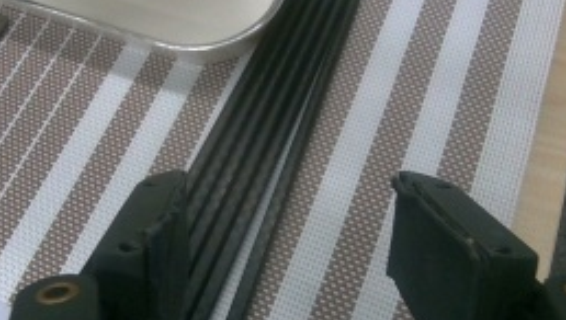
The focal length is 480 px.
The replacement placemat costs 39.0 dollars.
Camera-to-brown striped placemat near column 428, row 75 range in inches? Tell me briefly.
Somewhere near 7.0 inches.
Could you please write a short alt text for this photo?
A robot gripper is held above a striped mat with thin black sticks and part of a pale tray on it.
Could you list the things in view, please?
Black sticks, pale dish, striped mat, gripper fingers
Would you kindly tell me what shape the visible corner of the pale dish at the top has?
The visible corner of the dish is rounded.
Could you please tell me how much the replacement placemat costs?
The replacement placemat costs 39.0 dollars.
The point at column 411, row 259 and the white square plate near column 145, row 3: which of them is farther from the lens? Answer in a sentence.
The white square plate near column 145, row 3, it's more distant.
